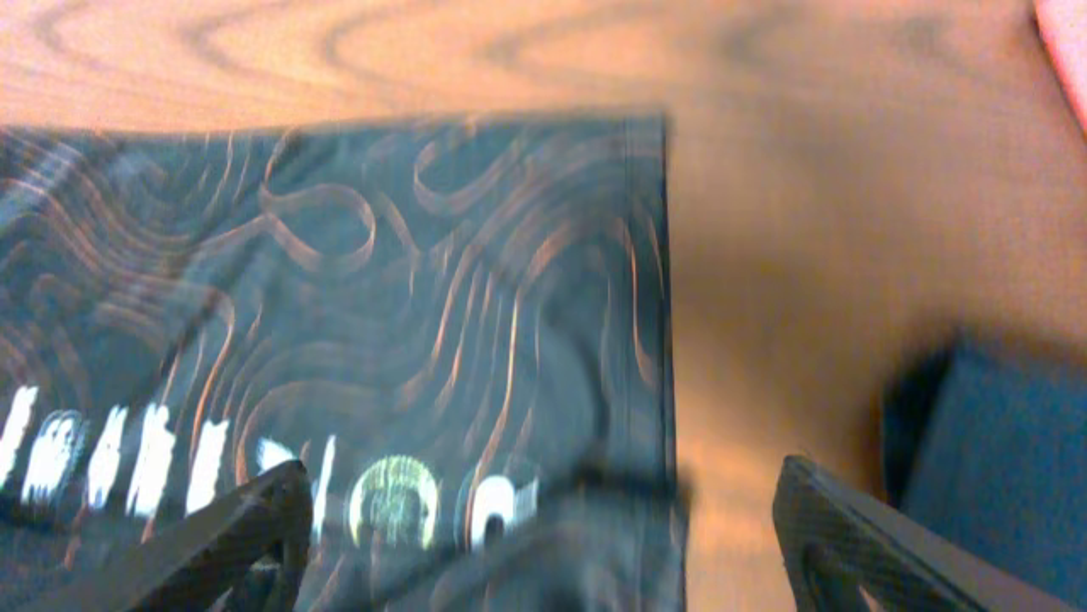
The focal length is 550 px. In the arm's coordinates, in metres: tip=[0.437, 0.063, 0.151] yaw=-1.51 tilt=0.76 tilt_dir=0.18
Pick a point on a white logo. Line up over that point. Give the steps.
White logo: at (107, 449)
Spot straight below the gripper: (578, 496)
Error right in the image ~ -0.235 m
Error up in the image ~ 0.018 m
Image right, in the arm's axes = (cos(yaw), sin(yaw)) = (cos(-1.51), sin(-1.51)) = (0.061, -0.998)
Image up, in the arm's axes = (-sin(yaw), cos(yaw)) = (0.998, 0.061)
Move = error right * image right + error up * image up = -0.235 * (0.061, -0.998) + 0.018 * (0.998, 0.061) = (0.004, 0.236) m
Goal = tip + move = (0.437, 0.063) + (0.004, 0.236) = (0.441, 0.299) m
Distance to move = sqrt(0.004**2 + 0.236**2) = 0.236 m
Lined up before the move (within 0.02 m)? 0.236 >= 0.02, so no
